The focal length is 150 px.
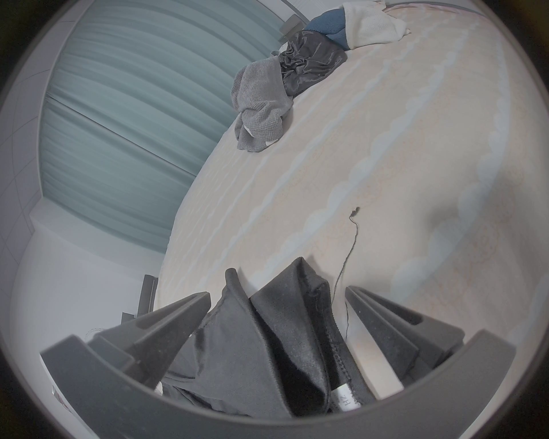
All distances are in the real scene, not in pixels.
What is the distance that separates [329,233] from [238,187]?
0.210m

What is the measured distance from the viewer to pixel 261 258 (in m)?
0.150

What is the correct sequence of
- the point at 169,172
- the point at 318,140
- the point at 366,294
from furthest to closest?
1. the point at 169,172
2. the point at 318,140
3. the point at 366,294

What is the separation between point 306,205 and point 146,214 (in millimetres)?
2167

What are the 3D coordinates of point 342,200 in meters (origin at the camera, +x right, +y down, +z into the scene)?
(0.052, -0.015, 0.107)

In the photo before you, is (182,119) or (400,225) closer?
(400,225)

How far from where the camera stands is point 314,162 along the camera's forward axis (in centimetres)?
14.6

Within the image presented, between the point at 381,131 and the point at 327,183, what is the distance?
6.8 cm

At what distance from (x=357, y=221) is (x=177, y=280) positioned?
500 mm

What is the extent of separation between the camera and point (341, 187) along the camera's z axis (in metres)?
0.112

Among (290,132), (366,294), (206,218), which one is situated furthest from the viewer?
(206,218)

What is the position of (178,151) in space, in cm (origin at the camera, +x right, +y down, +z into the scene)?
(-93.1, -66.3, 120.6)

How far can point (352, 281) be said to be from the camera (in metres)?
0.081

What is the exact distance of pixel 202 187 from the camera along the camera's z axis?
615 millimetres

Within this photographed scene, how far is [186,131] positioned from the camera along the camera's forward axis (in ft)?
3.617

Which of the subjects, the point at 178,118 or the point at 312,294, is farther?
the point at 178,118

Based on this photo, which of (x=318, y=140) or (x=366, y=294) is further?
(x=318, y=140)

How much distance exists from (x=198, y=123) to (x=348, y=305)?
1.545 m

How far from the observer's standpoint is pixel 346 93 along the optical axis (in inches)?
5.82

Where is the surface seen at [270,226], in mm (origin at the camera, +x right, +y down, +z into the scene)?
(-4, 7, 158)

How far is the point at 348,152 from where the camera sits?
0.385 ft

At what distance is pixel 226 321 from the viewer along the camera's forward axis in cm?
13.2

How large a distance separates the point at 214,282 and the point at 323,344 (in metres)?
0.182
